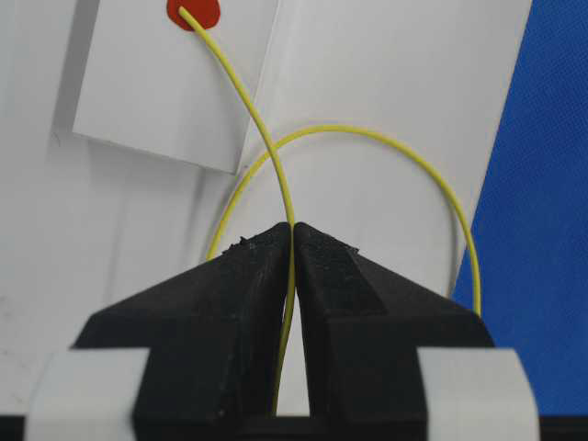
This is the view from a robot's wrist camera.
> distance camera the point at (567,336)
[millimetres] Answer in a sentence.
The point at (567,336) appears at a camera distance of 231 millimetres.
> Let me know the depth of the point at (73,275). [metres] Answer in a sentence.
Along the camera's viewing axis, the point at (73,275) is 0.207 metres out.
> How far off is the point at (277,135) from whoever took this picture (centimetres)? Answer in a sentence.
From the lens, the point at (277,135) is about 20.8 centimetres away.
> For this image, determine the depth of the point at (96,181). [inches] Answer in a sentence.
The point at (96,181) has a depth from the camera of 8.0 inches.
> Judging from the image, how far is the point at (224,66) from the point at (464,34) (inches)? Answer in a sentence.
Measured point to point, the point at (224,66) and the point at (464,34) are 3.5 inches apart.
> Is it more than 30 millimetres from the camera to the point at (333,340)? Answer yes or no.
yes
